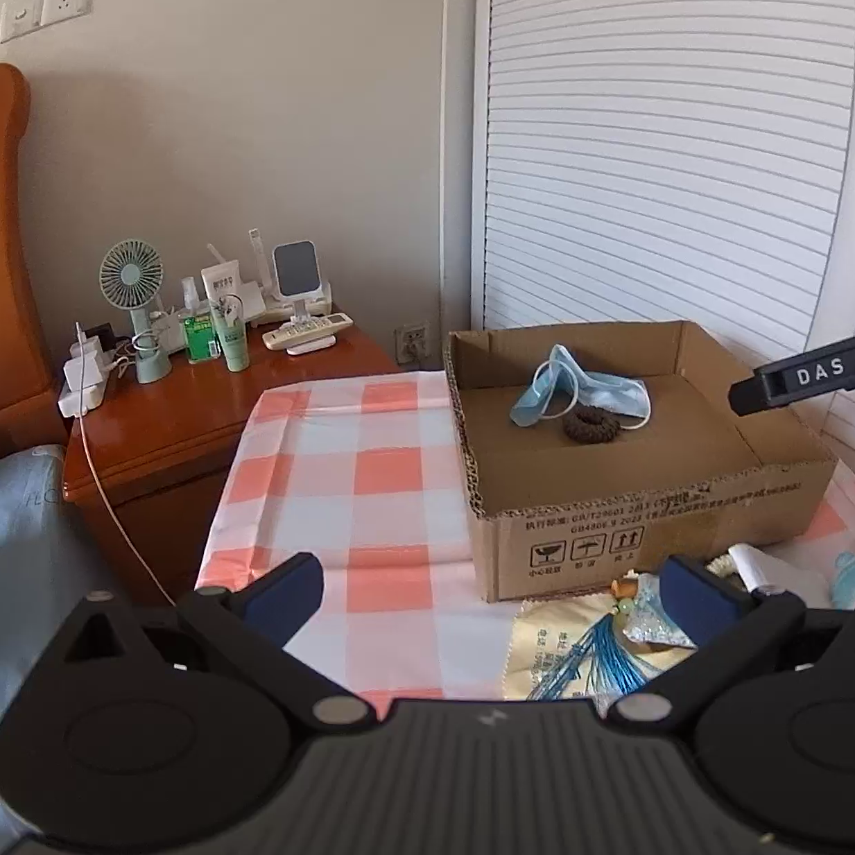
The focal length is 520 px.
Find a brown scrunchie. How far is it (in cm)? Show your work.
Location: (589, 427)
Endpoints: (562, 420), (622, 432)
Size in the image = sqrt((622 - 562)**2 + (432 - 420)**2) = 61 px
Actual size ~ 5.2 cm
Distance from the camera = focal length * actual size / size in the image = 520 * 5.2 / 61 = 44.3 cm
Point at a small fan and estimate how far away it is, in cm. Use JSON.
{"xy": [132, 281], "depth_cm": 58.4}
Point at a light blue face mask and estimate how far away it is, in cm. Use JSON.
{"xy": [584, 390], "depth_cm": 46.2}
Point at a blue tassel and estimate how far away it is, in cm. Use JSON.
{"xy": [593, 666], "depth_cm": 25.6}
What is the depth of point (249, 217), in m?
0.802
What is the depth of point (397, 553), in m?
0.342
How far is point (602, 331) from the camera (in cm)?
49.0
